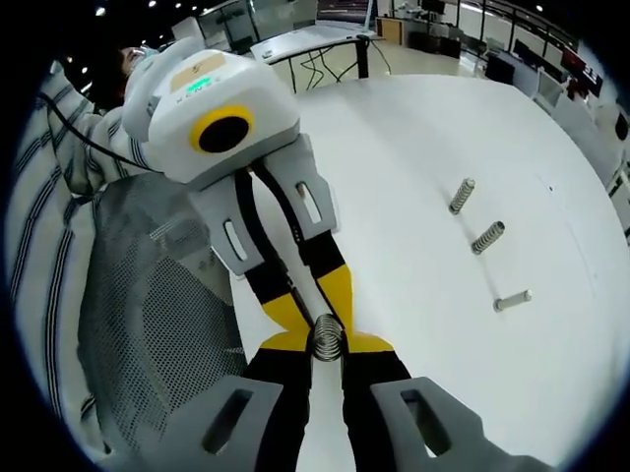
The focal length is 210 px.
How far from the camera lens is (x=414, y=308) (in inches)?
7.59

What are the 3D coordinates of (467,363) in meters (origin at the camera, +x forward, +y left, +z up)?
(0.154, -0.153, -0.132)

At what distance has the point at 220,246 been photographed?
0.380 ft

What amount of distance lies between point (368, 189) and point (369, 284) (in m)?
0.126

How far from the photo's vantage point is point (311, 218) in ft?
0.400

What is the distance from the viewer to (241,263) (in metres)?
0.117

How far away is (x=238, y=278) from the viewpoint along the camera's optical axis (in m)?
0.243

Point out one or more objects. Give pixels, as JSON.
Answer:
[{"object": "mesh chair", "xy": [149, 296]}]

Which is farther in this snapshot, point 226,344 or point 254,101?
point 226,344

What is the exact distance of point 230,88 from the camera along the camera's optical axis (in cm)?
5.4

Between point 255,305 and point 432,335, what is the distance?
19.6 centimetres

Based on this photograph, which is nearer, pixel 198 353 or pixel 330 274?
pixel 330 274

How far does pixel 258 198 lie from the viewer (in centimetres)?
28.7

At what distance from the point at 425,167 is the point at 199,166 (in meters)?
0.289

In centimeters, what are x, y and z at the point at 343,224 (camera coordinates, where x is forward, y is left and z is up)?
(24.7, -2.3, 1.9)

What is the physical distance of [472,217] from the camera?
22.4 cm

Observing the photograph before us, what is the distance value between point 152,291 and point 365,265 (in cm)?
24.7

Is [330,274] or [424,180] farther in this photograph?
[424,180]
